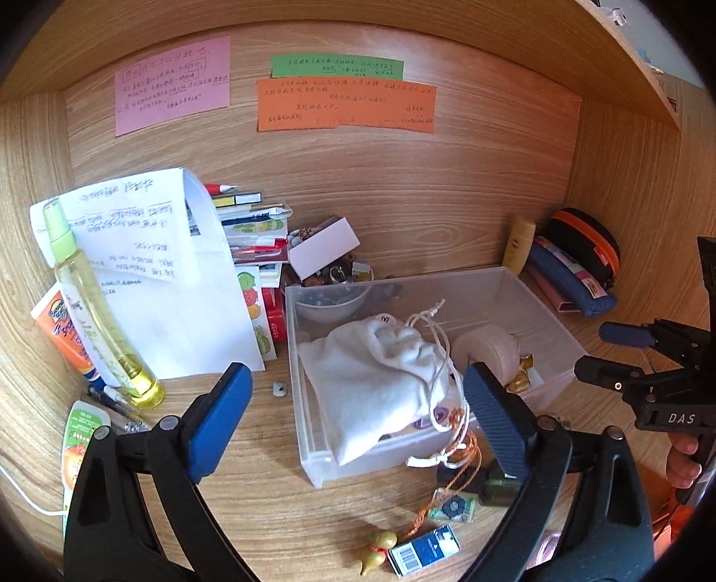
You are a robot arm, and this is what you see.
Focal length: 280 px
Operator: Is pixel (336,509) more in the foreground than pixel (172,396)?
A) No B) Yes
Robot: B)
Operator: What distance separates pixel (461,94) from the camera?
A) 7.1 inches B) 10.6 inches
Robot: B)
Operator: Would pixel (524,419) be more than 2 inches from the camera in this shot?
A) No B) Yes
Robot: B)
